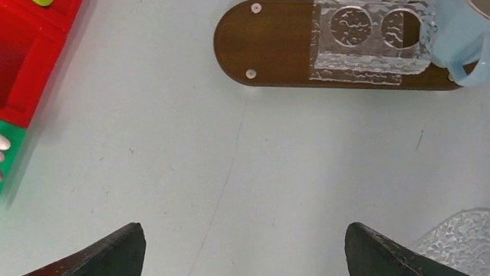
Operator: how far to the pale blue mug from the fingertips
Robot: 11.1 inches.
Operator: How far the fingers are from the brown tray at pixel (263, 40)?
Robot: 12.5 inches.
